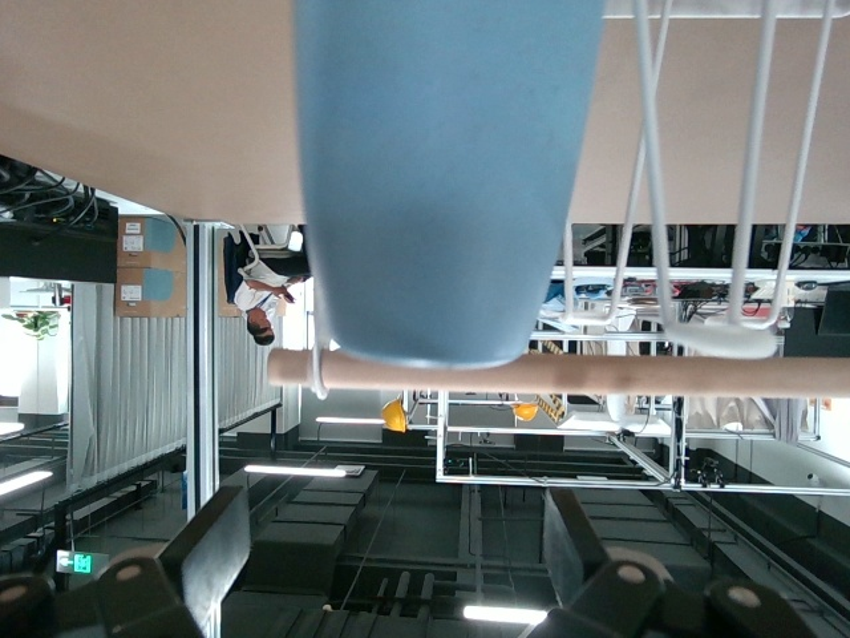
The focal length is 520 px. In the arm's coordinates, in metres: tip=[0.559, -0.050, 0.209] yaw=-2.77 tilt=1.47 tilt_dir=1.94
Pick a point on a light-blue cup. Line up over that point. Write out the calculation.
Light-blue cup: pixel (444, 106)
Going straight down, the gripper lands at: (400, 369)
Gap right in the picture ≈ 0.011 m
Gap up in the picture ≈ 0.053 m
Picture right, in the arm's axes = (cos(yaw), sin(yaw)) = (cos(-2.77), sin(-2.77)) = (-0.932, -0.363)
Picture up, in the arm's axes = (-sin(yaw), cos(yaw)) = (0.363, -0.932)
Move = gap right × picture right + gap up × picture up = 0.011 × (-0.932, -0.363) + 0.053 × (0.363, -0.932) = (0.009, -0.053) m
Target = tip + move = (0.559, -0.050) + (0.009, -0.053) = (0.568, -0.103) m
Distance to move = √(0.009² + (-0.053)²) = 0.054 m
Lined up before the move (within 0.02 m)? 0.054 ≥ 0.02, so no
